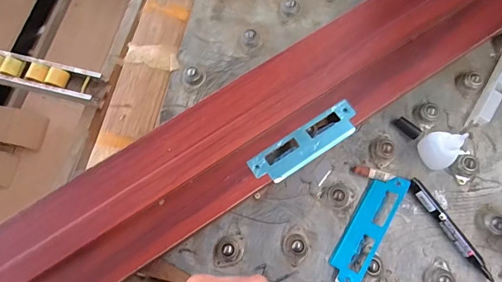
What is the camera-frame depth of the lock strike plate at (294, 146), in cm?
40.2
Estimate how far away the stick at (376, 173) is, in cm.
42.1
